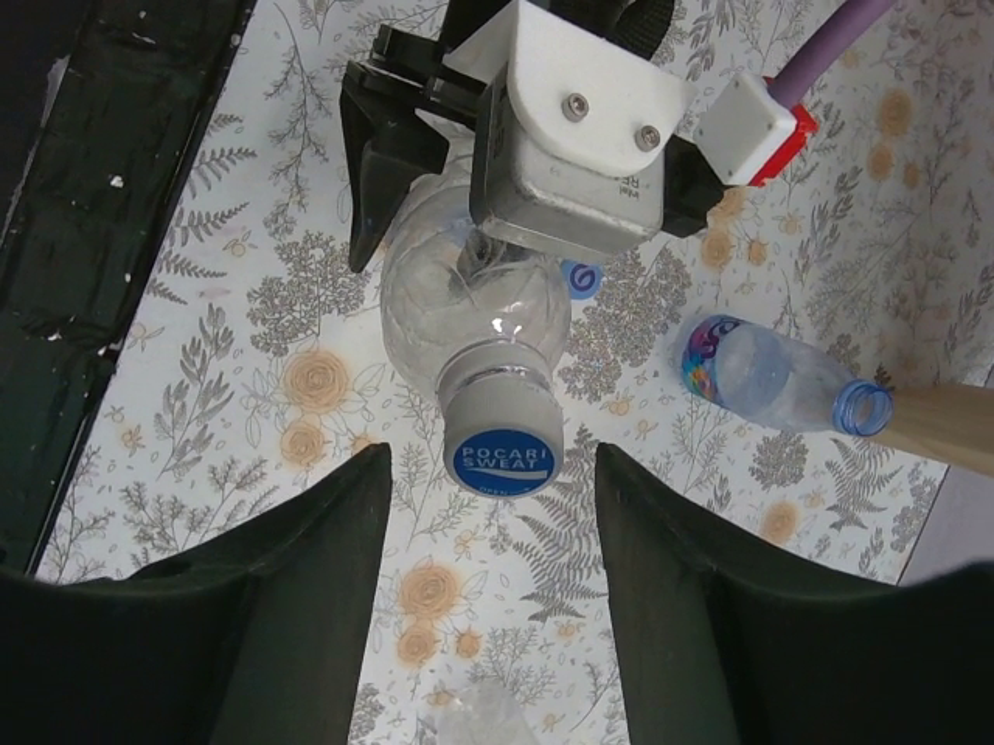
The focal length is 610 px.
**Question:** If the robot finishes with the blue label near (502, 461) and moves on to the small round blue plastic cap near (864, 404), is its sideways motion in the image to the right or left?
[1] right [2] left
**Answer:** 1

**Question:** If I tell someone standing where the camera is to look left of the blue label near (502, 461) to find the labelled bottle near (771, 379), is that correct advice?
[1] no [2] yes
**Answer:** 1

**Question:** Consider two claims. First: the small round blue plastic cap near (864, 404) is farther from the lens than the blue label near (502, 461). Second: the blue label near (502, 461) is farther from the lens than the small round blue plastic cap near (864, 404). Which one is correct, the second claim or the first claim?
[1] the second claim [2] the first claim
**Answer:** 2

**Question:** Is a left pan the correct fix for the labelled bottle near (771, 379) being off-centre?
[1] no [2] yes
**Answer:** 1

